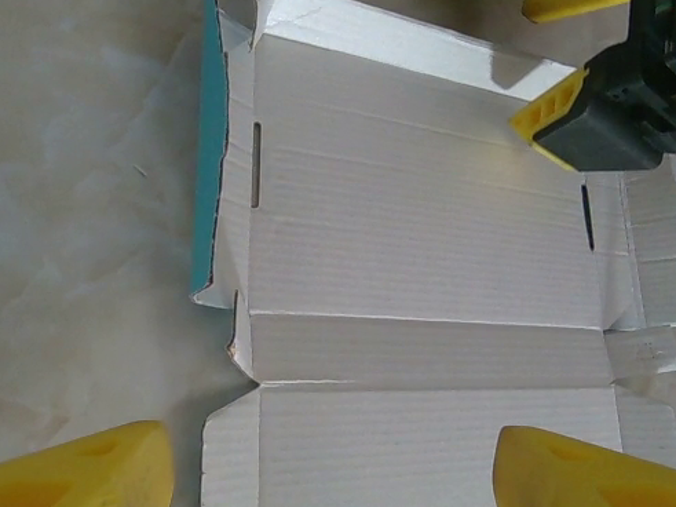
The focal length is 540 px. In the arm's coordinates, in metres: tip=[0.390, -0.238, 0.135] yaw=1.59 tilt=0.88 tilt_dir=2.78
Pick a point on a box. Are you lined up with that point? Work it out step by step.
Box: pixel (426, 291)
Going straight down, the gripper lands at: (197, 449)
Error right in the picture ≈ 0.098 m
Error up in the picture ≈ 0.070 m
Picture right, in the arm's axes = (cos(yaw), sin(yaw)) = (cos(1.59), sin(1.59)) = (-0.019, 1.000)
Picture up, in the arm's axes = (-sin(yaw), cos(yaw)) = (-1.000, -0.019)
Move = error right · picture right + error up · picture up = 0.098 · (-0.019, 1.000) + 0.070 · (-1.000, -0.019) = (-0.072, 0.097) m
Target = tip + move = (0.390, -0.238) + (-0.072, 0.097) = (0.318, -0.141) m
Length of the move = √((-0.072)² + 0.097²) = 0.121 m
Lined up (within 0.02 m)? 0.121 ≥ 0.02, so no
